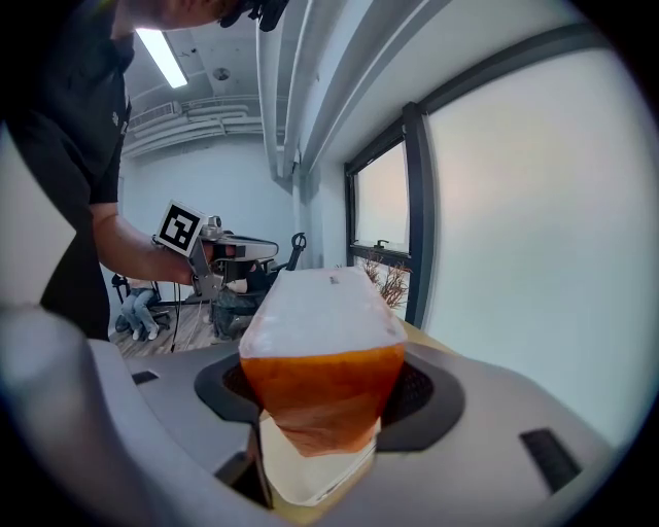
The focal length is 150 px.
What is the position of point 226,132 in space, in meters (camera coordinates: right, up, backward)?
(-1.512, 1.895, -1.645)

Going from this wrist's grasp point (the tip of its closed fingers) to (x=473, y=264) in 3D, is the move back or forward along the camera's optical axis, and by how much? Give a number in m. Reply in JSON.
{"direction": "forward", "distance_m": 0.433}

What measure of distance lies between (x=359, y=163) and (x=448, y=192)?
0.853 meters

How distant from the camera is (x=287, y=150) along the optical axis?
141.1 cm

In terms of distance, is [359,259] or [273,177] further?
[273,177]

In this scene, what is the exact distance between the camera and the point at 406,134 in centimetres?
67.2

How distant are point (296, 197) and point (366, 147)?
3.889 ft

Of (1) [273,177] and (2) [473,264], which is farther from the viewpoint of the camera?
(1) [273,177]

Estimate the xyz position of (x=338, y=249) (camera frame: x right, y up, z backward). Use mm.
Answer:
(96, 119, -1607)

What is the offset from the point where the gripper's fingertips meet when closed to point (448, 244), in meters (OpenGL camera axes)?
(0.594, 0.135, -0.550)

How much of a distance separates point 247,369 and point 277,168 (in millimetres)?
2401

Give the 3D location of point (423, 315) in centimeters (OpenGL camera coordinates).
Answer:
(54.8, -31.6, -79.6)

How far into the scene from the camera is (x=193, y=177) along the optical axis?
1841mm

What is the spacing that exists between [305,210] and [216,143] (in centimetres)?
192.5

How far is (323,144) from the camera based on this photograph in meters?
1.270

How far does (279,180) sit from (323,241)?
1.523m

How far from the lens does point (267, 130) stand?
3.426 feet

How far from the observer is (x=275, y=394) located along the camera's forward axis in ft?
0.216

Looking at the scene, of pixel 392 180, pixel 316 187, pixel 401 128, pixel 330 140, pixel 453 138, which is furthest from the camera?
pixel 316 187

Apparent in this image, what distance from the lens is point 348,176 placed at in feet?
4.740

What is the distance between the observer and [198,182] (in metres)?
1.887

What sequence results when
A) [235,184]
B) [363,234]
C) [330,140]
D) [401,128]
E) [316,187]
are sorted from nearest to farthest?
[401,128], [330,140], [363,234], [316,187], [235,184]

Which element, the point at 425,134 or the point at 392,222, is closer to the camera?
the point at 425,134

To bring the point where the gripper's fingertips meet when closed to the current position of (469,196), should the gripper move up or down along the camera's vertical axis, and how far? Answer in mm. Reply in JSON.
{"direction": "up", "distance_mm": 336}

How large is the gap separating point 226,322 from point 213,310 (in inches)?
6.95

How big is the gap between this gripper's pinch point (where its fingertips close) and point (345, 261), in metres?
1.565

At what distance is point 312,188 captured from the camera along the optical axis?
6.156 feet
